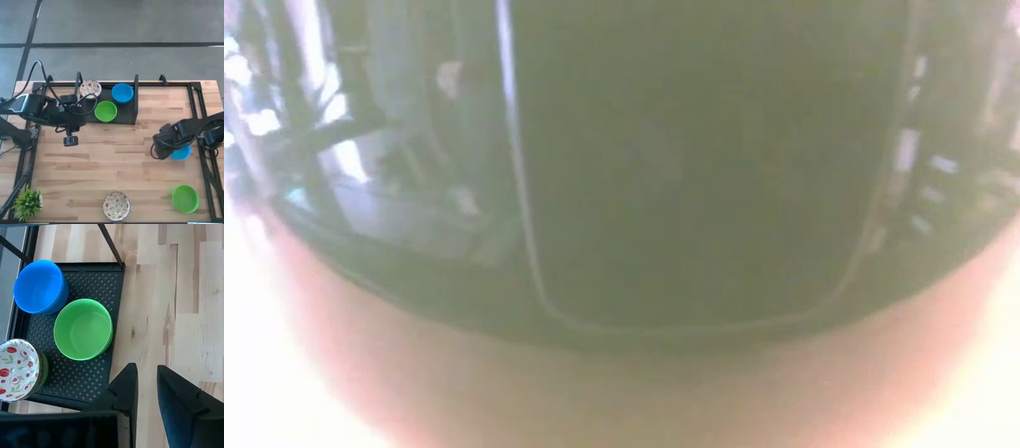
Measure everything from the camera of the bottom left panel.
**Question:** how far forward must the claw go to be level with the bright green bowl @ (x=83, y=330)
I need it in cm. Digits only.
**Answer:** 31.2

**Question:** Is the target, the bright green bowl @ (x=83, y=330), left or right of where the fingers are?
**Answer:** left

